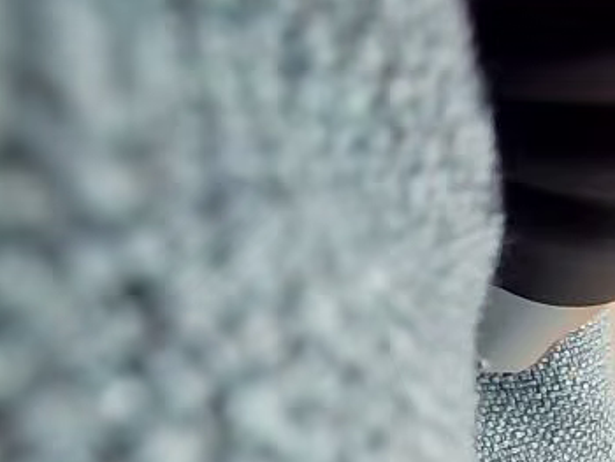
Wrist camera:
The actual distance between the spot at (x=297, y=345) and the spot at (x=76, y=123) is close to 3.7 cm.
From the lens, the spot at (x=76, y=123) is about 6.3 cm away.
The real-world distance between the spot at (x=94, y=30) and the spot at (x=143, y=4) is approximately 0.7 cm.
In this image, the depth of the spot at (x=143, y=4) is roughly 6.6 cm.
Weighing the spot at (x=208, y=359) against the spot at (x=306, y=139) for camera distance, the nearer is the spot at (x=208, y=359).
